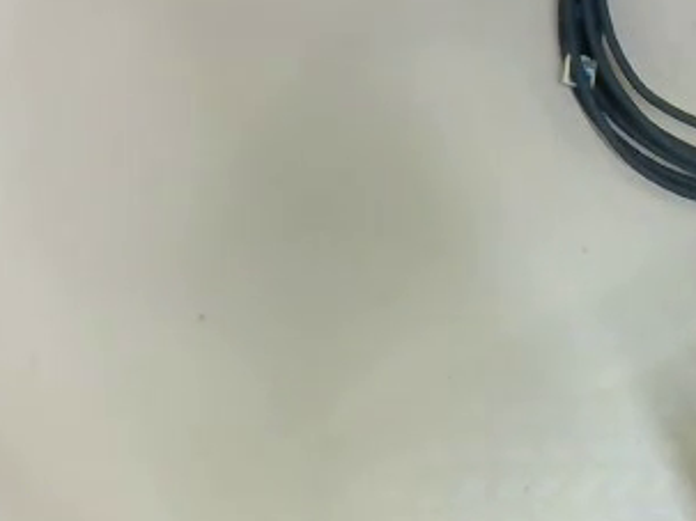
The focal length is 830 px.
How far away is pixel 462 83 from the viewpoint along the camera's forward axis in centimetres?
33.1

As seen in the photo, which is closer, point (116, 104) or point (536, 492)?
point (536, 492)

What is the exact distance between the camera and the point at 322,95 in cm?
33.8

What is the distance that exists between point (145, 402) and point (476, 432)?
5.49 inches

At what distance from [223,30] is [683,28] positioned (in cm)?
19.2

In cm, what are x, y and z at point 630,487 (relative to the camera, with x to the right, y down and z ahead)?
(11.5, 9.3, 31.7)

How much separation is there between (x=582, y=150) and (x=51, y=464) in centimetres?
26.4

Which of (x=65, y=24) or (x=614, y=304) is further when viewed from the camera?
(x=65, y=24)

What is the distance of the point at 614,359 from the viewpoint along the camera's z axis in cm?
32.0

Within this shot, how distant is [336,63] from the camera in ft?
1.108

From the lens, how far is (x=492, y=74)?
1.083 ft

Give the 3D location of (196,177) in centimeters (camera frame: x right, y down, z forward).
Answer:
(-6.3, -3.5, 34.3)

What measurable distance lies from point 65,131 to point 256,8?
0.321 ft

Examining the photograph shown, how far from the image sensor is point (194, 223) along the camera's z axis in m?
0.343

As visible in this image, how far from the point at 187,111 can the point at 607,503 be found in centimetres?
24.0

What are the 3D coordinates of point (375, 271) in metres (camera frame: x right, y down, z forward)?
(0.011, 0.005, 0.333)

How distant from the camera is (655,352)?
0.318 m

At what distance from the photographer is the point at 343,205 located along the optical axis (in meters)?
0.335

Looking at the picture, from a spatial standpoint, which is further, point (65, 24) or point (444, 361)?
point (65, 24)

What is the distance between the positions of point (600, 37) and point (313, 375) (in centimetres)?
17.8

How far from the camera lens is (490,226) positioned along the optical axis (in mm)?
328
